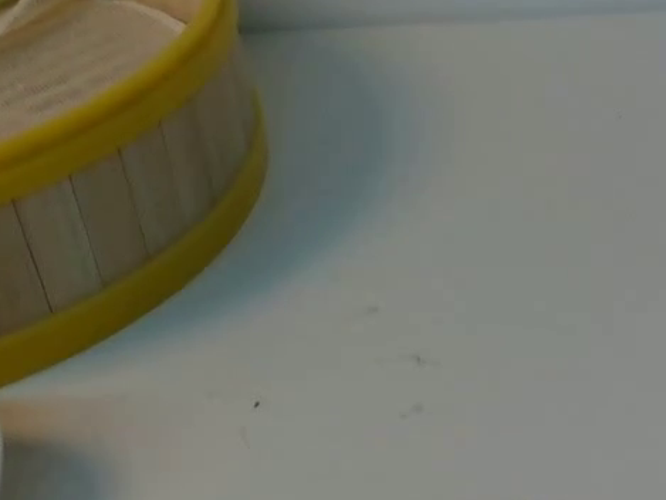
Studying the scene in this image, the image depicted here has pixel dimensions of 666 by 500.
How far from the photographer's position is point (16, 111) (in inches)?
18.80

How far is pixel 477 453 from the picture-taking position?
0.34m

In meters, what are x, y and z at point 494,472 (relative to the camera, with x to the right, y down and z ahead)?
(0.042, 0.058, 0.331)

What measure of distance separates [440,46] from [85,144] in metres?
0.21

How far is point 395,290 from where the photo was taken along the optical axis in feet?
1.32

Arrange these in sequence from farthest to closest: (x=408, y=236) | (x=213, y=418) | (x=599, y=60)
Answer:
(x=599, y=60)
(x=408, y=236)
(x=213, y=418)

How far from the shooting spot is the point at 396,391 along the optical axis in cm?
36.4

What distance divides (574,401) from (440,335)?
4.9cm

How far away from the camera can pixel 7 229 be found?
0.37 metres

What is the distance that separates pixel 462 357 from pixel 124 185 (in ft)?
0.37

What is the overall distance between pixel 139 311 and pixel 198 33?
89 mm

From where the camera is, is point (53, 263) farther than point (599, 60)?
No

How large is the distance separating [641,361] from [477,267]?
6.9 centimetres

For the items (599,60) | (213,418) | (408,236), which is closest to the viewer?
(213,418)

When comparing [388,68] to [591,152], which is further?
[388,68]

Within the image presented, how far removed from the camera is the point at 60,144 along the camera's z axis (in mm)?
371

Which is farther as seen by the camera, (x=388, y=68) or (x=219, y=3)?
(x=388, y=68)

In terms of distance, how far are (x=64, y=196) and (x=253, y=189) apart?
0.309 ft

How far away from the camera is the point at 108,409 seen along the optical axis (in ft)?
1.24

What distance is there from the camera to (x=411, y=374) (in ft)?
1.21

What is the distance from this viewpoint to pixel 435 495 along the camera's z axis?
1.078 ft

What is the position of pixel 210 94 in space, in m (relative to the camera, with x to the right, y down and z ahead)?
(-0.039, -0.050, 0.418)

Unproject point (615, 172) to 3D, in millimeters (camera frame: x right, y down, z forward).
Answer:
(98, -27, 439)
